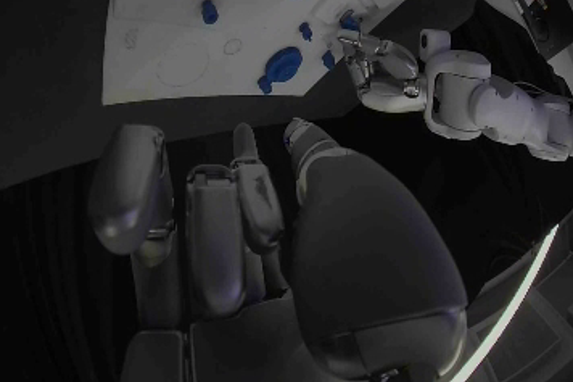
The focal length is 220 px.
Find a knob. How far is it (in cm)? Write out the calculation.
Pixel: (279, 71)
Edges: (268, 76), (300, 55)
Apparent size = sqrt((300 - 268)^2 + (76 - 55)^2) = 38 px
Physical size ≈ 5.6 cm
Depth = focal length * physical size / apparent size = 220 * 5.6 / 38 = 32.4 cm
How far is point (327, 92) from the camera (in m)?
0.56
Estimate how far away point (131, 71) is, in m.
0.18
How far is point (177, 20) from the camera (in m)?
0.15
